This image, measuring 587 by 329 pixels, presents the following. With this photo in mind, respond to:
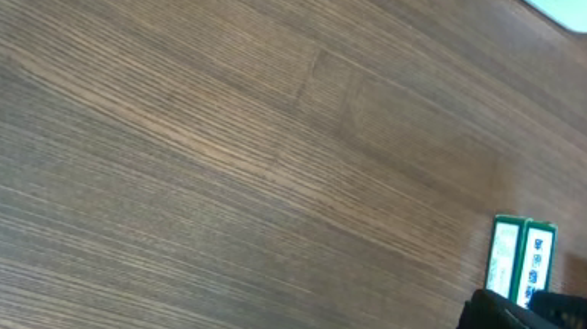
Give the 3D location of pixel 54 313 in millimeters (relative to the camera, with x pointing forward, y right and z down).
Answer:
(252, -128, 80)

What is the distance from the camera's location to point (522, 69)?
1.355 feet

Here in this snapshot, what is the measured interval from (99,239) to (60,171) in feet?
0.14

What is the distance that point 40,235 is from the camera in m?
0.25

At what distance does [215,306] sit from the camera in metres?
0.29

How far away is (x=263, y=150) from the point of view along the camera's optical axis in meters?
0.31

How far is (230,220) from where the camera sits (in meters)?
0.30

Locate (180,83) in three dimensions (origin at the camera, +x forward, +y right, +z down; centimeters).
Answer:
(28.3, -6.7, -4.8)

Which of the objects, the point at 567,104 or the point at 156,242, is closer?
the point at 156,242

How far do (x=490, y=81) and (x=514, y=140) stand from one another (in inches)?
1.99

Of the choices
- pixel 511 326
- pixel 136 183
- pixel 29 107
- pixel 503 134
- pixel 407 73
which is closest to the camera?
pixel 511 326

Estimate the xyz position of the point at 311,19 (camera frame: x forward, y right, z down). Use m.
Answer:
(0.325, 0.011, -0.095)

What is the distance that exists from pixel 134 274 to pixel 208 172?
2.83 inches

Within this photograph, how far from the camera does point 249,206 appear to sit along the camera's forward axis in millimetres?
304

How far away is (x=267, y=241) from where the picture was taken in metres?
0.31

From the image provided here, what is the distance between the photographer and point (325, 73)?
330 mm

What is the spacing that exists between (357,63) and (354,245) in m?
0.12

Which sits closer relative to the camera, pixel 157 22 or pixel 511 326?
pixel 511 326

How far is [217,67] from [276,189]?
0.08m

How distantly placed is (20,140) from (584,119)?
0.43m

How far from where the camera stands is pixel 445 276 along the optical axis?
377 mm

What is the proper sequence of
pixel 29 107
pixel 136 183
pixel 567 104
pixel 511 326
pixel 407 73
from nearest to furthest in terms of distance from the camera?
1. pixel 511 326
2. pixel 29 107
3. pixel 136 183
4. pixel 407 73
5. pixel 567 104

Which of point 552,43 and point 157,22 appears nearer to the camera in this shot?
point 157,22
